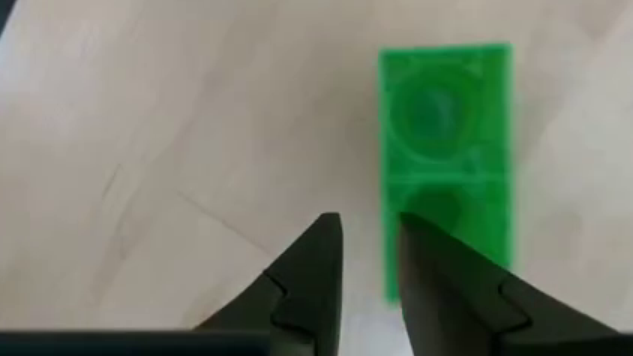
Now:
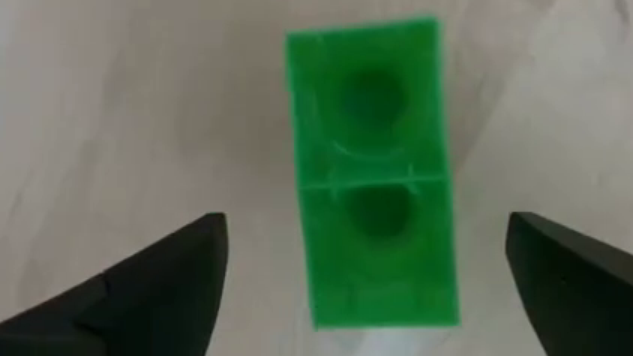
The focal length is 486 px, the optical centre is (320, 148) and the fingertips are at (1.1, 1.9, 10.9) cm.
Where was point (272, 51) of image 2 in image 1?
[354, 65]
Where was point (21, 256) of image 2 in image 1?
[111, 229]
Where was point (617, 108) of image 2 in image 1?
out of view
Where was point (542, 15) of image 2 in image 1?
[596, 45]
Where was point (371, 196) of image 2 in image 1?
[425, 195]
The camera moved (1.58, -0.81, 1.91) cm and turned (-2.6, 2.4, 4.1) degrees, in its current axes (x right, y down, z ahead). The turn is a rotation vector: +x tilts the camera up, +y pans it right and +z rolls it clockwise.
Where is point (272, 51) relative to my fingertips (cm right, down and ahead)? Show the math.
In image 1: (354, 65)
Lens distortion: small
Without the rotation = (354, 65) rotated by (2.6, -2.4, -4.1) degrees = (327, 41)
Disparity in x = 327 - 272 = 55 px
Pixels from centre = 327 - 320 = 7 px
Depth = (focal length * move right - pixels from centre * move ahead) / disparity = (486 * 1.58 - 7 * 1.91) / 55 = (767.88 - 13.37) / 55 = 754.51 / 55 = 13.7 cm
Right of the camera = (x - centre x) * depth / focal length = (272 - 320) * 13.7 / 486 = -1.4 cm
Down from the camera = (y - centre y) * depth / focal length = (51 - 148) * 13.7 / 486 = -2.7 cm
Offset = (right, down, depth) - fingertips = (-1.4, -2.7, 13.7) - (1.1, 1.9, 10.9) = (-2.5, -4.6, 2.8) cm
Between the fingers? no
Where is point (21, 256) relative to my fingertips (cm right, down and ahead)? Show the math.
In image 1: (111, 229)
Lens distortion: small
Without the rotation = (111, 229) rotated by (2.6, -2.4, -4.1) degrees = (94, 223)
Disparity in x = 94 - 21 = 73 px
Pixels from centre = 94 - 320 = -226 px
Depth = (focal length * move right - pixels from centre * move ahead) / disparity = (486 * 1.58 - (-226) * 1.91) / 73 = (767.88 - (-431.66)) / 73 = 1199.54 / 73 = 16.4 cm
Right of the camera = (x - centre x) * depth / focal length = (21 - 320) * 16.4 / 486 = -10.1 cm
Down from the camera = (y - centre y) * depth / focal length = (256 - 148) * 16.4 / 486 = 3.6 cm
Offset = (right, down, depth) - fingertips = (-10.1, 3.6, 16.4) - (1.1, 1.9, 10.9) = (-11.2, 1.7, 5.5) cm
Between the fingers? no
